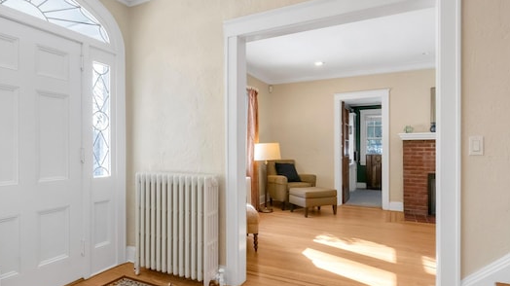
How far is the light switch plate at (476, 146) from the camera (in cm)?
187.6
